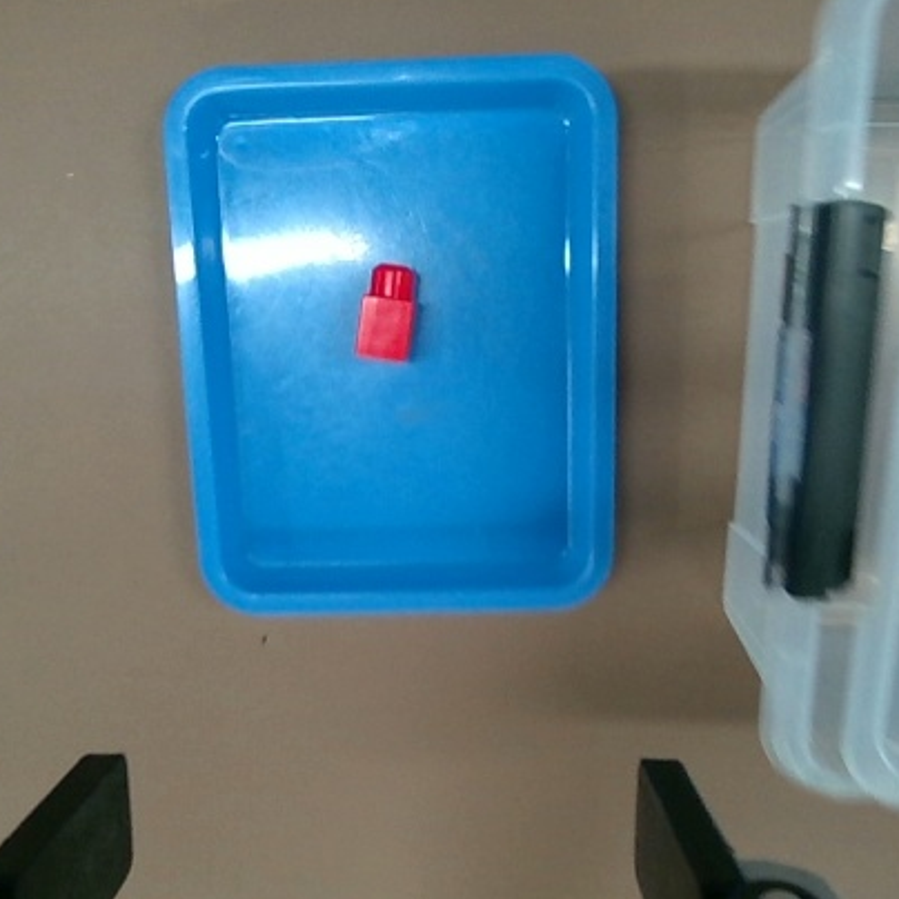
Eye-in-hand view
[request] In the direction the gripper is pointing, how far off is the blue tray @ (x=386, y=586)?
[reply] That'd be 403 mm.
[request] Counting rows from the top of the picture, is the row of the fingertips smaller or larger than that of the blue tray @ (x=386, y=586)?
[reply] The row number is larger for the fingertips.
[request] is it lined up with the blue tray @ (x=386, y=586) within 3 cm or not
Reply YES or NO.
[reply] NO.
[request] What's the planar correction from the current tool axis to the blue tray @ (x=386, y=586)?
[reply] It's 24 mm left and 41 mm down.
